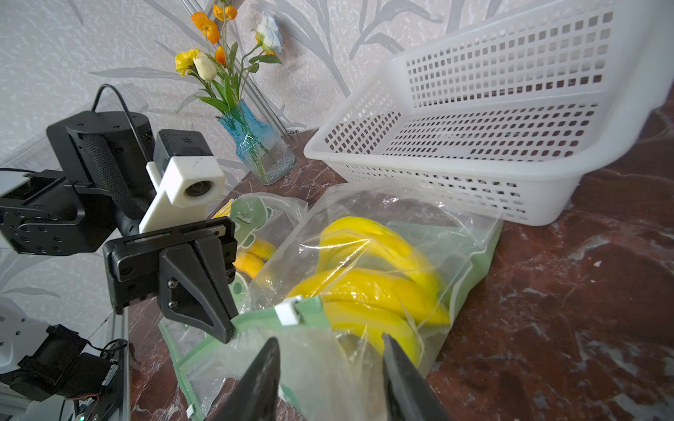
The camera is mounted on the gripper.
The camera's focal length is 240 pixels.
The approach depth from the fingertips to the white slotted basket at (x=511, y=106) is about 12 inches.
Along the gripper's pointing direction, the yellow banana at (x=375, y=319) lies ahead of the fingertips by 3 inches.
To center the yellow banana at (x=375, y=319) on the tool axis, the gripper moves 1 inch right and 3 inches down.
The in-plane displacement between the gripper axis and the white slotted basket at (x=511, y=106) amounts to 10 inches right and 3 inches up.
